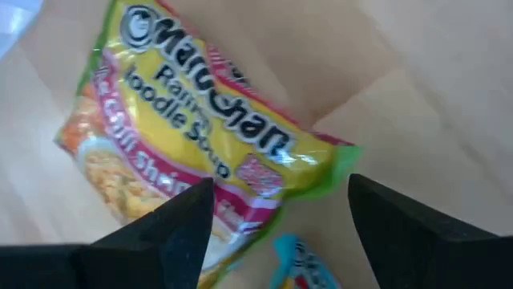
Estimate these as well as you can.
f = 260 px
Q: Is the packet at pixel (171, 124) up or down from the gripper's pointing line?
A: up
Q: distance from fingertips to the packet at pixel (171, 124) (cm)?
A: roughly 5.4 cm
